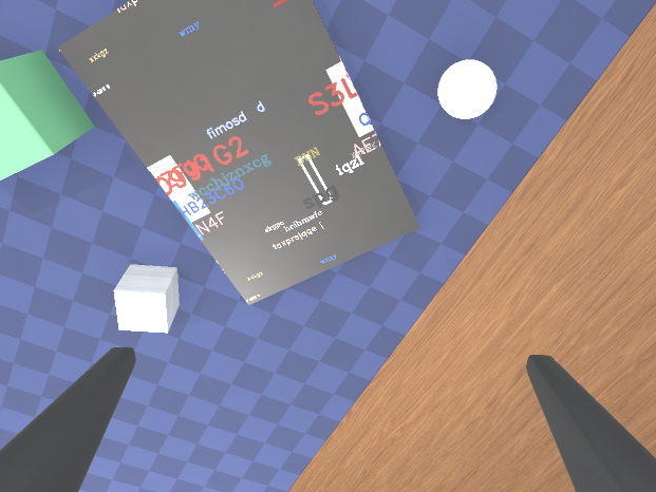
Who is nearer to the camera, the book seen at (247, 129) or the surface at (566, 258)? Answer: book seen at (247, 129)
Where along the depth axis is the cube seen at (147, 298), counting from the camera, in meters? Leave out the unit. Answer: 0.394
In the actual world, the cube seen at (147, 298) is how far from the book seen at (247, 129), in meters? Leave out the unit. Answer: 0.162
